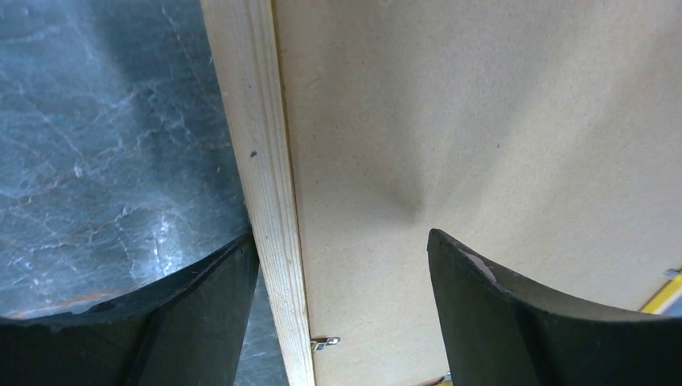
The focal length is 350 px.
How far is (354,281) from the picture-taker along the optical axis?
0.603 feet

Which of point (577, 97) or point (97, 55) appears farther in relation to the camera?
point (577, 97)

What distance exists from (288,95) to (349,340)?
0.17m

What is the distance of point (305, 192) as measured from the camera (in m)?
0.14

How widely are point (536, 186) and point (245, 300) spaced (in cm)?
14.4

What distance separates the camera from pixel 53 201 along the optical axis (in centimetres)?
11.5

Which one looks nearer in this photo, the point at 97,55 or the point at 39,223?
the point at 97,55

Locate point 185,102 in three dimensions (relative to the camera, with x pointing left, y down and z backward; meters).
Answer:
(0.050, -0.028, -0.107)

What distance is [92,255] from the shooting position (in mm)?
133

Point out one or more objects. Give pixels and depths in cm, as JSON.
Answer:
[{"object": "board", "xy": [482, 121], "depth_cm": 13.6}]

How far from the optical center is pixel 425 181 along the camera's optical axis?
149 mm

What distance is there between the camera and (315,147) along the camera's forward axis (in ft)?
0.41

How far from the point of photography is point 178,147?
115mm

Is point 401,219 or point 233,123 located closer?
point 233,123

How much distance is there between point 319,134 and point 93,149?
0.07 meters

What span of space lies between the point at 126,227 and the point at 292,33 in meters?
0.09

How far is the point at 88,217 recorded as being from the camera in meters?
0.12

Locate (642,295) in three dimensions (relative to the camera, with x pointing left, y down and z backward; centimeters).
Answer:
(-25.7, 8.8, -29.9)
